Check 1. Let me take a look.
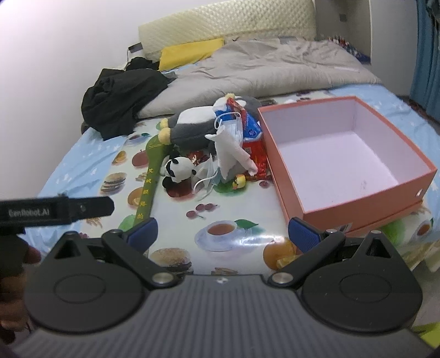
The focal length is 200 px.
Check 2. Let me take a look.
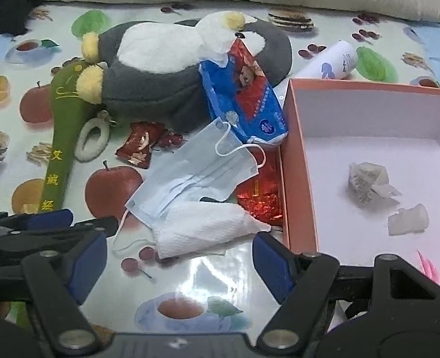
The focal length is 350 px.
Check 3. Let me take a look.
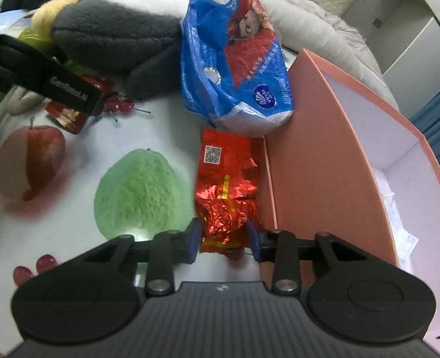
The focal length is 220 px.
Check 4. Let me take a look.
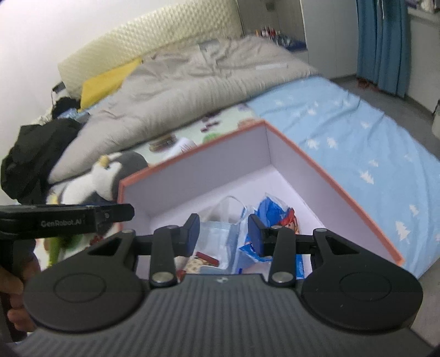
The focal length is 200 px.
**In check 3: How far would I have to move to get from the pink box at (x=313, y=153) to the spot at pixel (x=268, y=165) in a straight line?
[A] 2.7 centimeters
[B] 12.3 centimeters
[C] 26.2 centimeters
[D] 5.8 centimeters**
[D] 5.8 centimeters

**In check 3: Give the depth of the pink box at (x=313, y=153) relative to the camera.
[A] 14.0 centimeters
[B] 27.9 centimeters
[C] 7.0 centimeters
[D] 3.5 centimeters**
[A] 14.0 centimeters

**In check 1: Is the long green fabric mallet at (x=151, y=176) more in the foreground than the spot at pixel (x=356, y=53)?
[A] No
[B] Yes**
[B] Yes

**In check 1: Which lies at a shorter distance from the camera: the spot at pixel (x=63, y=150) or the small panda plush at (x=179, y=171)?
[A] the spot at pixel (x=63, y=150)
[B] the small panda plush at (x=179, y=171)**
[B] the small panda plush at (x=179, y=171)

